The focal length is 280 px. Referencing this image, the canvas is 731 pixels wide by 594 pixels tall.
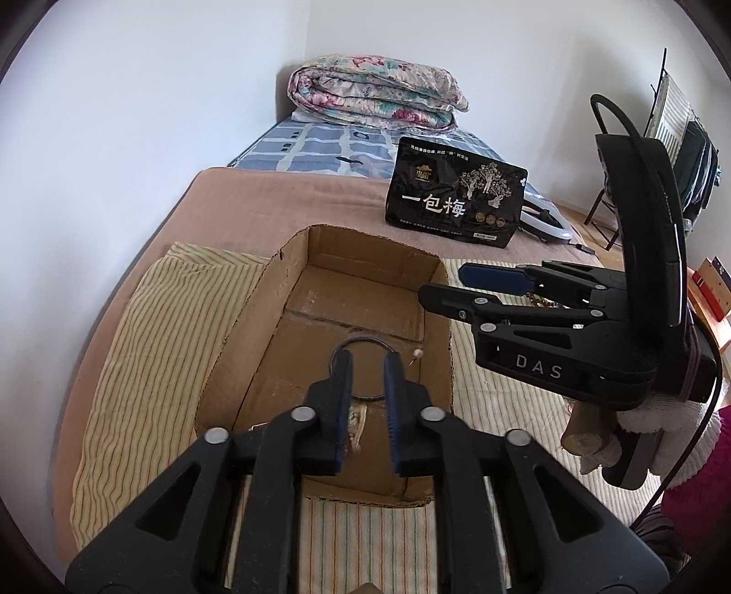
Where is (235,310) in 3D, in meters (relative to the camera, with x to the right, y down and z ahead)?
(-0.145, 0.024, 0.287)

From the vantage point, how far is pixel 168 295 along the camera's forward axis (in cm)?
28.0

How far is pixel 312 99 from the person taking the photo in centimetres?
90.6

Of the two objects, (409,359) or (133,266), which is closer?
(409,359)

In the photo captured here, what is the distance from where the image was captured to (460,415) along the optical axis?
0.24m

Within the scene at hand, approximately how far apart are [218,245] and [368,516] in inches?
14.79

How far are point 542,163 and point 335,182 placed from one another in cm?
178.7

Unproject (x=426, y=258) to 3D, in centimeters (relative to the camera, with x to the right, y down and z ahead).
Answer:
(6.9, -3.4, 31.5)

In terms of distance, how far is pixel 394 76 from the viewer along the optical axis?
2.806ft

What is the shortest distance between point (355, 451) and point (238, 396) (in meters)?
0.11

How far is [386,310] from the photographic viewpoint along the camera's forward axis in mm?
321

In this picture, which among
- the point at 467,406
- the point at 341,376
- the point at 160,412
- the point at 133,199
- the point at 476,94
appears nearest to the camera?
the point at 341,376

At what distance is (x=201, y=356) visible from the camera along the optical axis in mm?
241

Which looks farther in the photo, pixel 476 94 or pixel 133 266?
pixel 476 94

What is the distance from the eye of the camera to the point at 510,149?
1.53 m

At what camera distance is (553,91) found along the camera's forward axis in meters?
1.18

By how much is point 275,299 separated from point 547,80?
6.587 feet

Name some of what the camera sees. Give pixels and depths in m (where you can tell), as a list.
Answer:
- pale bead necklace (356, 427)
- bed (256, 201): 0.459 m
- folded floral quilt (374, 96): 0.940 m
